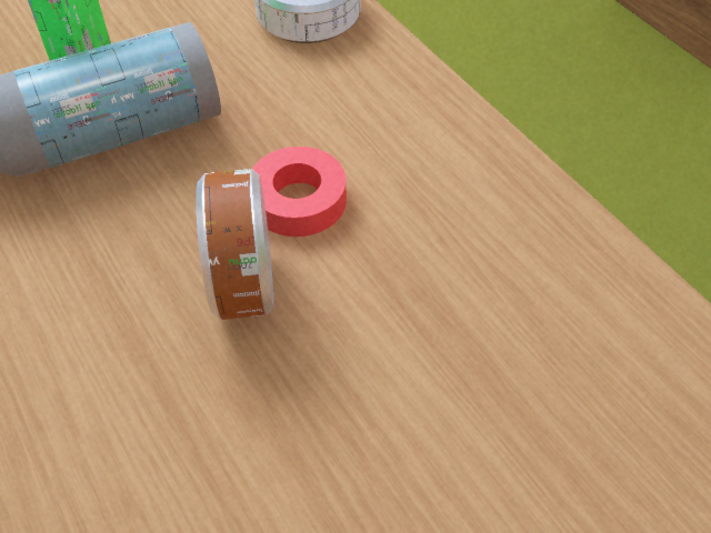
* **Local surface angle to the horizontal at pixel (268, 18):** 90°
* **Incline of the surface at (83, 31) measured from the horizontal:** 90°
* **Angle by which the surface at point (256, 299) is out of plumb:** 3°
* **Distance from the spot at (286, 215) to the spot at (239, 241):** 9 cm
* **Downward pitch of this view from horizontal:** 52°
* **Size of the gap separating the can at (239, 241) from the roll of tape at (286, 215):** 1 cm
